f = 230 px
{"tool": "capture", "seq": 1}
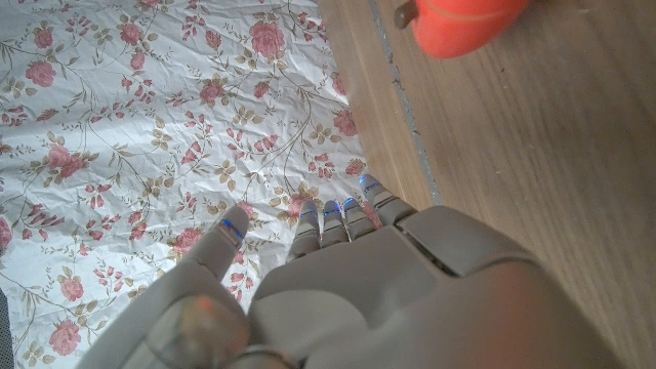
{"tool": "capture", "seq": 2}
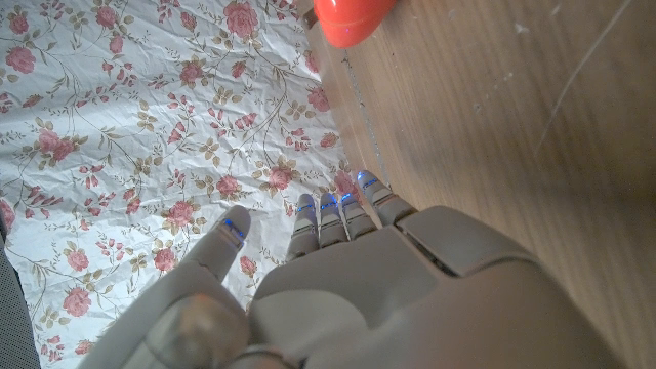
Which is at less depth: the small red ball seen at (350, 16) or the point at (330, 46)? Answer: In the depth comparison of the small red ball seen at (350, 16) and the point at (330, 46), the closer one is the small red ball seen at (350, 16).
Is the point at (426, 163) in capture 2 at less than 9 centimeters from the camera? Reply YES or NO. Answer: NO
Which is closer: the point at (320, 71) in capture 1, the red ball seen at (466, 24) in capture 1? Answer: Measured from the camera, the closer of the point at (320, 71) in capture 1 and the red ball seen at (466, 24) in capture 1 is the red ball seen at (466, 24) in capture 1.
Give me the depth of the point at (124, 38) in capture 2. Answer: From where the picture was taken, the point at (124, 38) in capture 2 is about 56.6 centimeters away.
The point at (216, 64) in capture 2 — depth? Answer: From the lens, the point at (216, 64) in capture 2 is about 57.0 centimeters away.
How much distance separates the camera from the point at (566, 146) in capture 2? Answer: The point at (566, 146) in capture 2 is at a depth of 8.5 centimeters.
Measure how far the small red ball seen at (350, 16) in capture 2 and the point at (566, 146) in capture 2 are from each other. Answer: The direct distance between the small red ball seen at (350, 16) in capture 2 and the point at (566, 146) in capture 2 works out to 12.1 centimeters.
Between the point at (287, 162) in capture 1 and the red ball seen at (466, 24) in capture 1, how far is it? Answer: Taking depth into account, the red ball seen at (466, 24) in capture 1 and the point at (287, 162) in capture 1 are 43.4 centimeters apart.
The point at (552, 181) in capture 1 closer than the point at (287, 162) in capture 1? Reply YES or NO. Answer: YES
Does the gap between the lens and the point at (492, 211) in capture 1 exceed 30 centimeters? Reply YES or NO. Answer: NO
